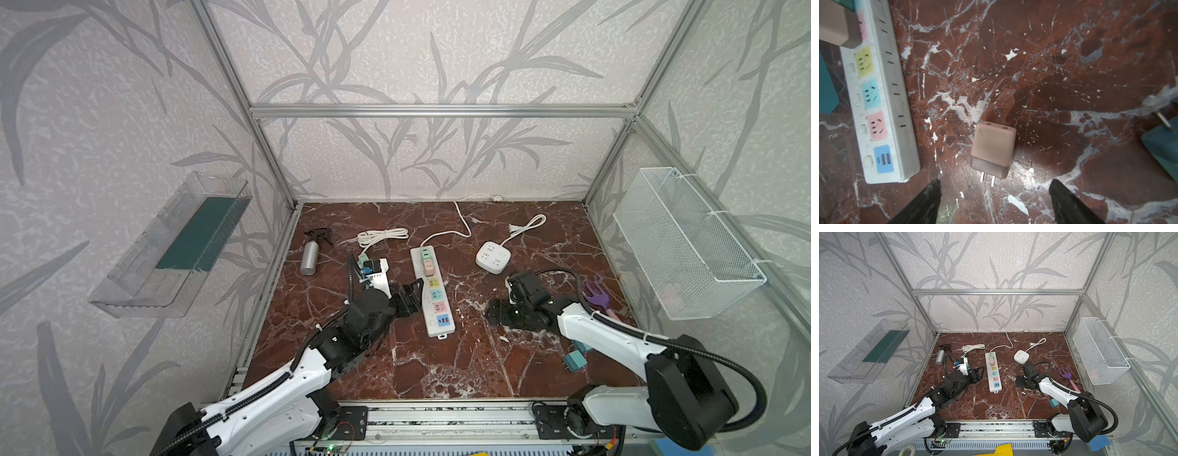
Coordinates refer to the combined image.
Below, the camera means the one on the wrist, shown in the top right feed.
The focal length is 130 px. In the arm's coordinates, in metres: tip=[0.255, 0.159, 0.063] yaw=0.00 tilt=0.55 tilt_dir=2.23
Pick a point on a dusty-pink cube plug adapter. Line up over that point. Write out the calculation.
Dusty-pink cube plug adapter: at (994, 144)
Spot straight below the gripper: (1002, 168)
Offset right in the image ≈ -0.007 m
Offset up in the image ≈ 0.021 m
Image right, in the arm's axes = (cos(yaw), sin(yaw)) = (cos(0.00), sin(0.00)) = (1.000, 0.000)
Image up, in the arm's axes = (-sin(yaw), cos(yaw)) = (0.000, 1.000)
Move = offset right × image right + offset up × image up = -0.007 × (1.000, 0.000) + 0.021 × (0.000, 1.000) = (-0.007, 0.021) m
Goal = tip + move = (0.255, 0.159) + (-0.007, 0.021) = (0.248, 0.180) m
Distance to move = √((-0.007)² + 0.021²) = 0.022 m
Lined up already (within 0.02 m)? 0.022 ≥ 0.02, so no
